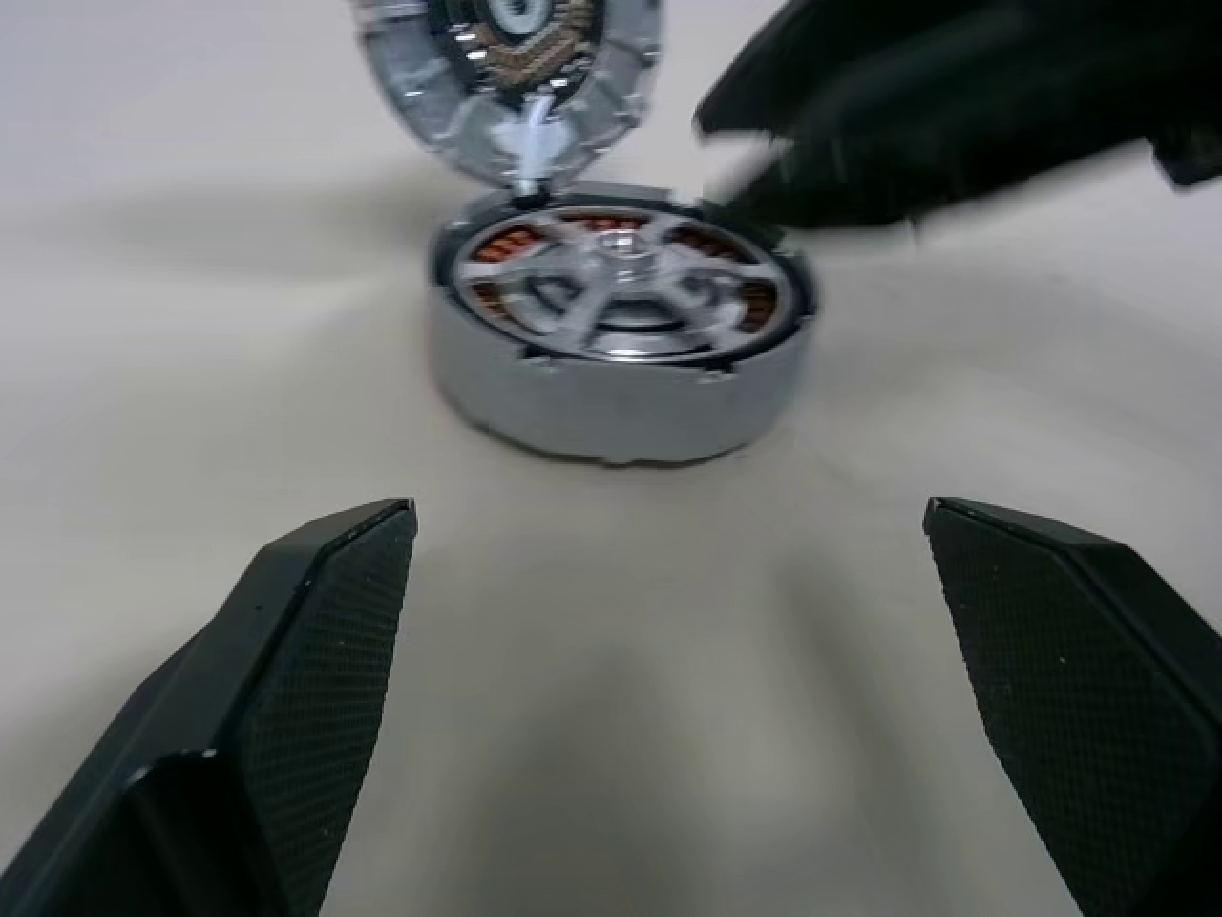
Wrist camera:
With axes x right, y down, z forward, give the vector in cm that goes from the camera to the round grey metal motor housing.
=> 0.3, -3.1, 17.0
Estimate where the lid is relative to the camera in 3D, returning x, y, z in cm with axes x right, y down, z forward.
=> -2.3, -10.0, 20.1
